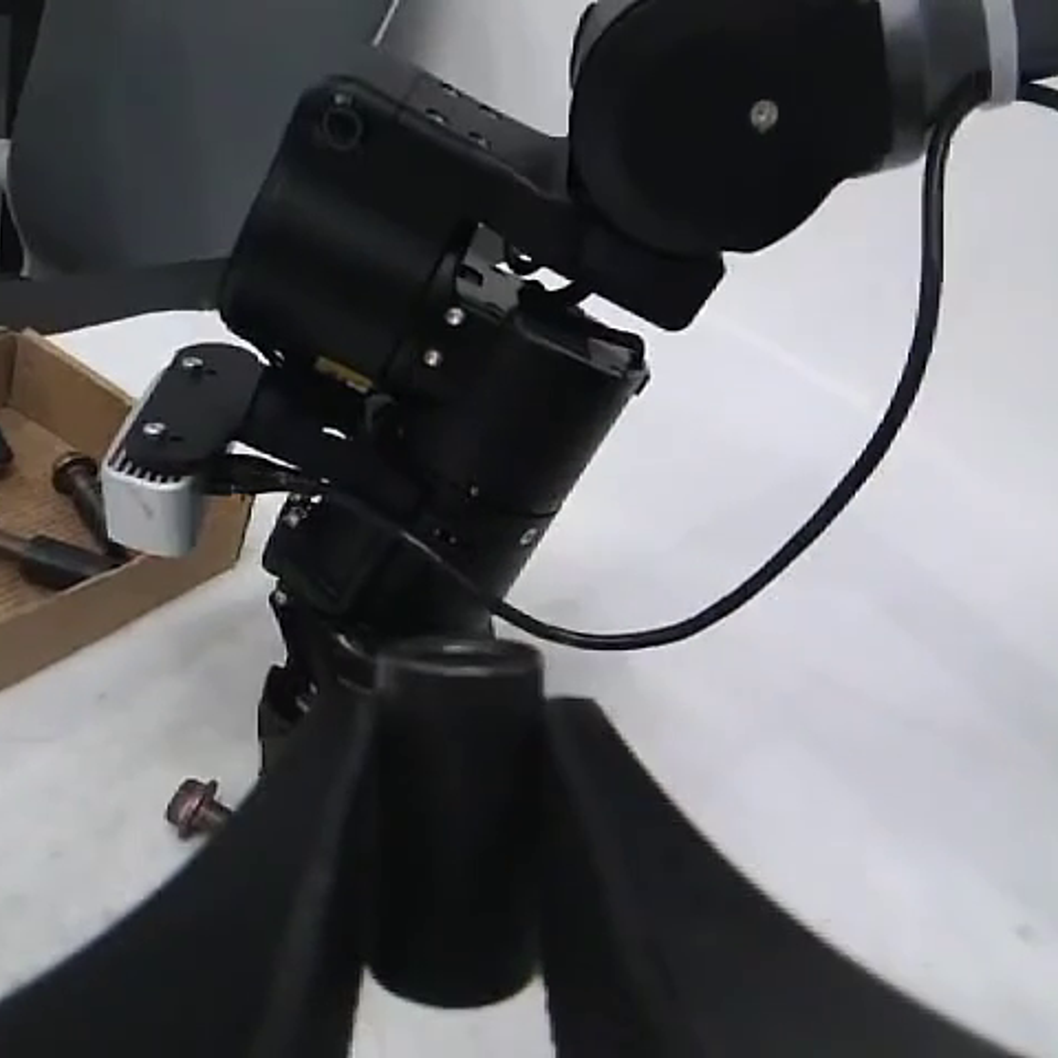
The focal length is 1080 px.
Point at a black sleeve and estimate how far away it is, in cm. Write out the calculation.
Location: (448, 884)
Edge pixels: (456, 640), (456, 1008)
Apparent size = 1008 - 640 = 368 px
Physical size ~ 3.5 cm
Depth = focal length * physical size / apparent size = 1080 * 3.5 / 368 = 10.3 cm
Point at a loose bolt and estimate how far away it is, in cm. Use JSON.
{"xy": [197, 810], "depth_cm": 34.9}
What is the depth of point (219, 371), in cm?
29.0
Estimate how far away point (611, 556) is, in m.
0.55
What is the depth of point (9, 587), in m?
0.42
